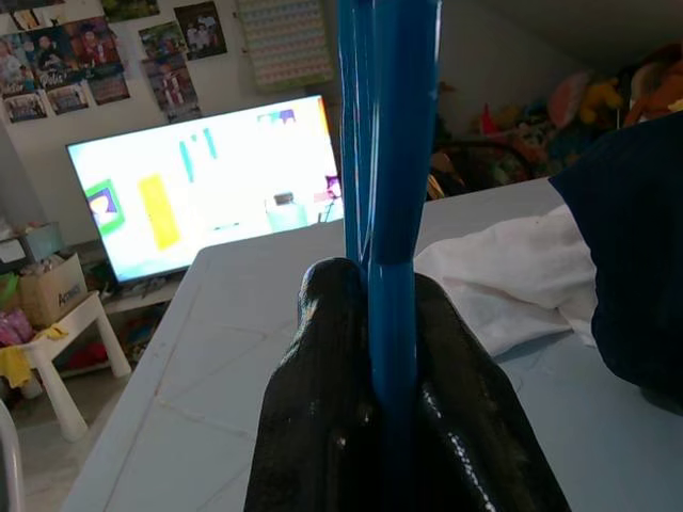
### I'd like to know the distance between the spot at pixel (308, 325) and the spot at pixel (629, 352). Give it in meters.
about 0.241 m

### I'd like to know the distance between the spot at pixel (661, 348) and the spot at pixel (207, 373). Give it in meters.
about 0.300 m

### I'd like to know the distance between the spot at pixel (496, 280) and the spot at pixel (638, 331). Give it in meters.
about 0.108 m

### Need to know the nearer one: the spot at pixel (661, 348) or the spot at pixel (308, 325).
the spot at pixel (308, 325)

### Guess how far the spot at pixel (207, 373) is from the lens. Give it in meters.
about 0.341 m

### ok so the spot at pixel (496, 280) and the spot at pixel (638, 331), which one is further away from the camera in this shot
the spot at pixel (496, 280)

